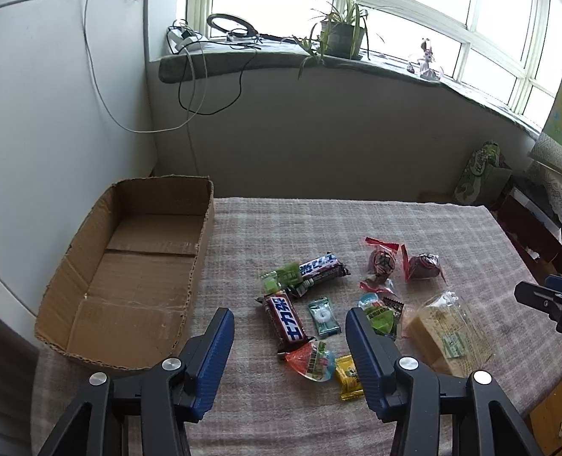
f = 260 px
Judging by eye, point (109, 222) is 33.1 cm from the camera.
The estimated depth of point (314, 174) from the camera is 83.1 cm.
From the lens, point (292, 203) is about 42.1 cm away.
Ranking point (82, 299) and point (144, 158) by depth, the farther comes out as point (144, 158).
The camera sees point (187, 411) at a depth of 5.9 cm.
From the viewpoint of this photo, point (400, 213) is 42.9 cm away.
From point (400, 213) to point (109, 222) it is 47.4 cm.
The segment joining point (144, 158) and point (187, 411) has a length of 72.1 cm.
